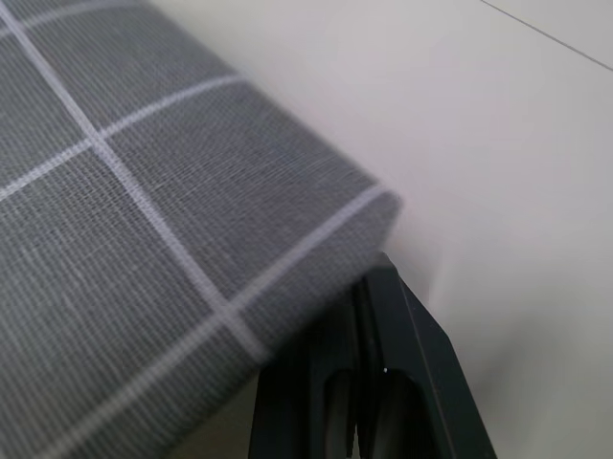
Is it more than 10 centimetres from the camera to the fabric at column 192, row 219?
no

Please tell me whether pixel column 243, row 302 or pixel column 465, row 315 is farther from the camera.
pixel column 465, row 315

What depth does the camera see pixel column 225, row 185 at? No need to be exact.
~7 centimetres

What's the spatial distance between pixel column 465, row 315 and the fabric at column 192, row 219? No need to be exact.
~7 centimetres

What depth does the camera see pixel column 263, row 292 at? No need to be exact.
~6 centimetres

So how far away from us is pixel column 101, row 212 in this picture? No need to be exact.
~6 centimetres

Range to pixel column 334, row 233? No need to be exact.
~6 centimetres

